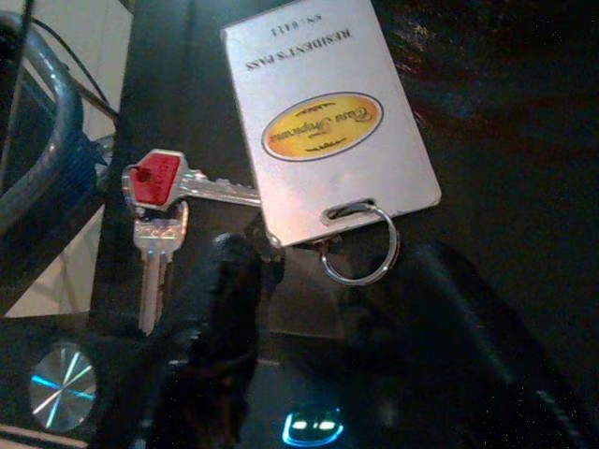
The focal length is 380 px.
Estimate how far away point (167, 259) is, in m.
0.125
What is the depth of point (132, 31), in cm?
22.7
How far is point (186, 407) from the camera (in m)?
0.059
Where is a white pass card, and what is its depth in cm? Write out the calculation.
Position in the image: (328, 120)
Edge pixels: (245, 137), (403, 92)
Apparent span = sqrt((403 - 245)^2 + (137 - 92)^2) = 164 px
Actual span ≈ 5.0 cm
Depth = focal length * actual span / apparent span = 380 * 5.0 / 164 = 11.6 cm
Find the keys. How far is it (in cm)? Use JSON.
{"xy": [161, 217], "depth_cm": 13.2}
